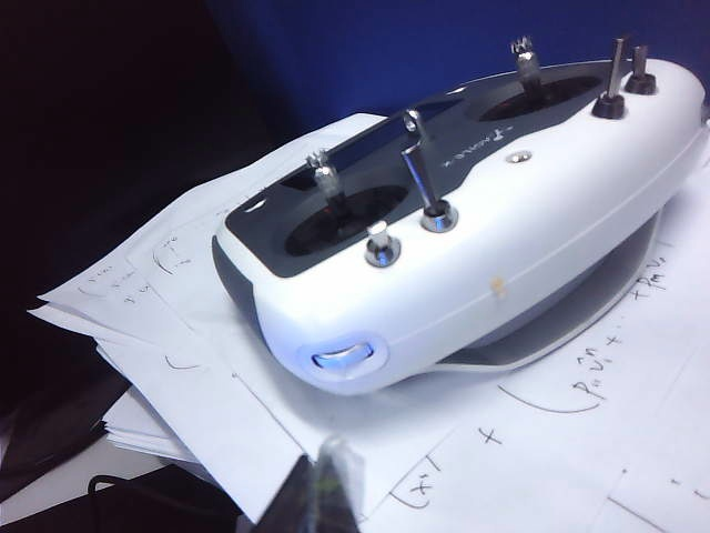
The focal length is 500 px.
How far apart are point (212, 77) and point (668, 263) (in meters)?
0.37

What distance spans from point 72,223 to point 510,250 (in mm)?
373

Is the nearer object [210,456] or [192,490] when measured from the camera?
[210,456]

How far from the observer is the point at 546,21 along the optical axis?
33.5 centimetres

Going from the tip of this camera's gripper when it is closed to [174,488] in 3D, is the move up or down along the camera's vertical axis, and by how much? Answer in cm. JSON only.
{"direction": "down", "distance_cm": 10.6}

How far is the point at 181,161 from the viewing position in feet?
1.44

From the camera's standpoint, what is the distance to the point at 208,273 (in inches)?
12.56

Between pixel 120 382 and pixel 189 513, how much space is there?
187 mm

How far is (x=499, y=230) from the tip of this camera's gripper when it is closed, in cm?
11.1

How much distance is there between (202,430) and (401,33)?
325 millimetres

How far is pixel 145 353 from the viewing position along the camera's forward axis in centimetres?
27.0

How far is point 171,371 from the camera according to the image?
0.26m

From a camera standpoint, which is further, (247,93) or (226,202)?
(247,93)

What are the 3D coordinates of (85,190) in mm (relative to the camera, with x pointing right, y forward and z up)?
(-223, 410, 60)

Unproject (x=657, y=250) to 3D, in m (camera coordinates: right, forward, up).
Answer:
(0.149, 0.255, 0.007)

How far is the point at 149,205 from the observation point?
43.8 cm

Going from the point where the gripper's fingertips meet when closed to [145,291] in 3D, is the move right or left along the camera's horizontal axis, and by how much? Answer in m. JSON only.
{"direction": "left", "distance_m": 0.126}

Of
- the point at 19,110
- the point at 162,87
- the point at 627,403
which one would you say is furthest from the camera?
the point at 162,87

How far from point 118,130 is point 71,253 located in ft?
0.36

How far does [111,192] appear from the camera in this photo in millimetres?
420

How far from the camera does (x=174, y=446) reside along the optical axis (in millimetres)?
229

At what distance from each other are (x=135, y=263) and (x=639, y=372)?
0.996ft

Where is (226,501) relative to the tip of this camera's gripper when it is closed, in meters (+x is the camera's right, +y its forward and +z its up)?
(-0.071, 0.207, -0.104)

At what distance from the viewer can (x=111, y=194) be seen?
0.42m

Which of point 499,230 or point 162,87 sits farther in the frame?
point 162,87

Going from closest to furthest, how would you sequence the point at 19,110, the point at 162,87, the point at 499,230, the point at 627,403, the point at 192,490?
the point at 499,230
the point at 627,403
the point at 192,490
the point at 19,110
the point at 162,87

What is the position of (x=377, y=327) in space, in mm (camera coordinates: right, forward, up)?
(6, 172, -21)
